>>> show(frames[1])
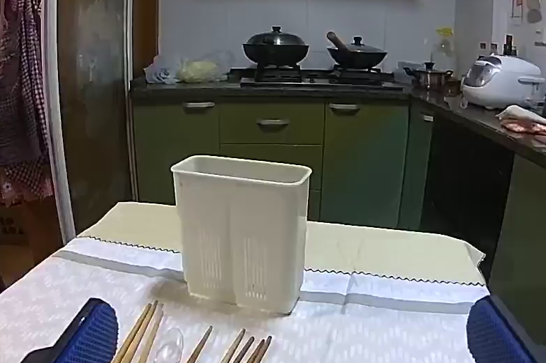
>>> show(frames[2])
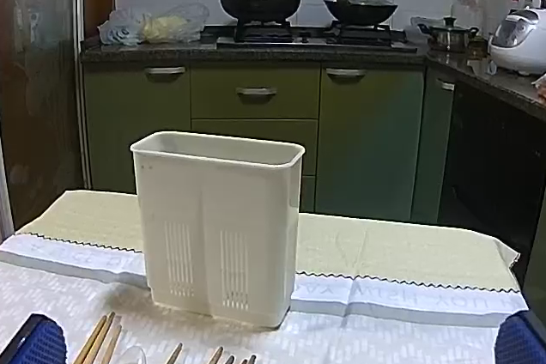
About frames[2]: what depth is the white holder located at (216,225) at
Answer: The white holder located at (216,225) sits about 442 millimetres away.
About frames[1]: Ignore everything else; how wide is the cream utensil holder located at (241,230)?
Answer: I'd put it at 141 millimetres.
